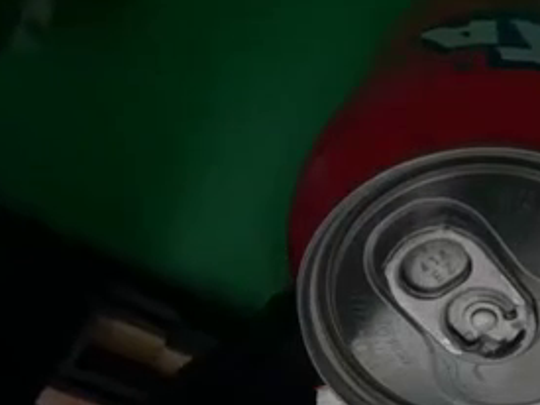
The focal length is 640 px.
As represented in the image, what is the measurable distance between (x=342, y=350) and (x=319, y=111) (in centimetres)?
21.8

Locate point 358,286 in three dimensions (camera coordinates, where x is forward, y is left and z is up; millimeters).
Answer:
(91, -13, -12)

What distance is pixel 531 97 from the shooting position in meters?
0.082

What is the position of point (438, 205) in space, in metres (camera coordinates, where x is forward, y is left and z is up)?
(0.082, -0.022, 0.000)

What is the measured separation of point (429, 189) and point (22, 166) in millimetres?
280

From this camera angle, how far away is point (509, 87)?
0.084 meters

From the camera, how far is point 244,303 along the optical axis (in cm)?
34.8

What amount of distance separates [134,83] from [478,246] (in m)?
0.248

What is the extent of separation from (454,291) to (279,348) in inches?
0.98

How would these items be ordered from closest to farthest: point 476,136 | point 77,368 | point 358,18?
point 476,136 → point 358,18 → point 77,368

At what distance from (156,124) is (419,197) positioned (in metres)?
0.245

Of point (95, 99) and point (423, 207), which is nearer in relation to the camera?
point (423, 207)

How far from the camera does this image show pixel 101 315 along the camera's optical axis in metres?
0.343

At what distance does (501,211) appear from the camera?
79mm

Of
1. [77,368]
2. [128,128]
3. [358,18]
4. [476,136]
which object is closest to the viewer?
[476,136]

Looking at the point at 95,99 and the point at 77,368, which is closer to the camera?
the point at 95,99

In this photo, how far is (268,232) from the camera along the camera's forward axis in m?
0.331

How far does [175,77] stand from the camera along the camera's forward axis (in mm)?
304

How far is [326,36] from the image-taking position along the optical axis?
289mm

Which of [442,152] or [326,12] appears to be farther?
[326,12]

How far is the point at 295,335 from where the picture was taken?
92 millimetres

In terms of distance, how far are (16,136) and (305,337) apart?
26.3 cm

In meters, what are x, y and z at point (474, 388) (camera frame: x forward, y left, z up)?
(0.091, -0.030, -0.028)
